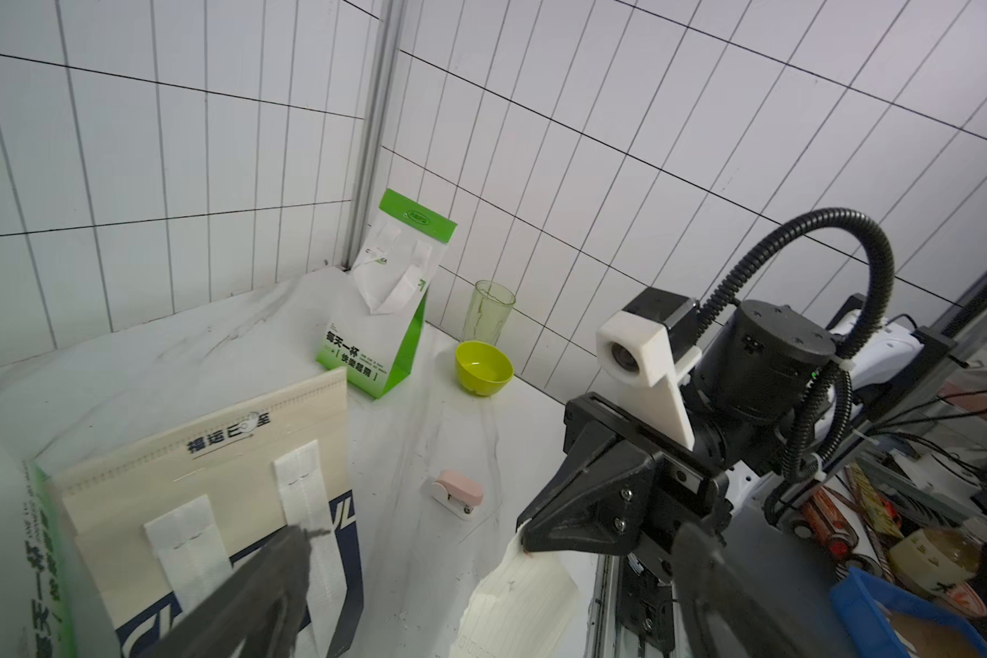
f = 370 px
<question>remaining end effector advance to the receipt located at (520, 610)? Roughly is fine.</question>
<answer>About 5 centimeters along the axis.</answer>
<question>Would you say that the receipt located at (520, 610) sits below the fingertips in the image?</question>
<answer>Yes.</answer>
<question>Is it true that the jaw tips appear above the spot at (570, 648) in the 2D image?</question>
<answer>Yes.</answer>
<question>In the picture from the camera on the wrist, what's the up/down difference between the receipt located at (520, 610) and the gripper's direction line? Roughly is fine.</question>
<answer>Nudge it 13 centimeters down.</answer>
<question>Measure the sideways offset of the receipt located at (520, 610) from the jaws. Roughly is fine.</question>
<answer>Around 2 centimeters to the right.</answer>
